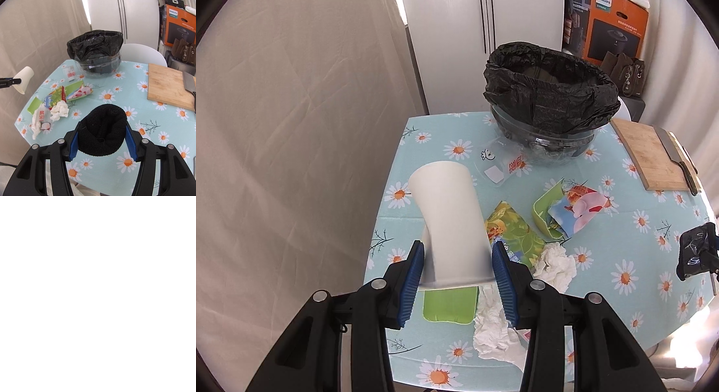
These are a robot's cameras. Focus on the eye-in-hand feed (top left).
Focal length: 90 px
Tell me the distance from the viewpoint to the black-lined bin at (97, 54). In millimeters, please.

307 mm.

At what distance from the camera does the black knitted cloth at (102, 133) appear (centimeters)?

9.8 cm.

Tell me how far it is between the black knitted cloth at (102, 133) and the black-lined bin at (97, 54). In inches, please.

11.2 in.

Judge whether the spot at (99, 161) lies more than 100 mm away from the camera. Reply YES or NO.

YES.

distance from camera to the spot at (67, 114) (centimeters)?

31.5 cm.

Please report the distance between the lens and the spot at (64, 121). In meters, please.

0.315 m.

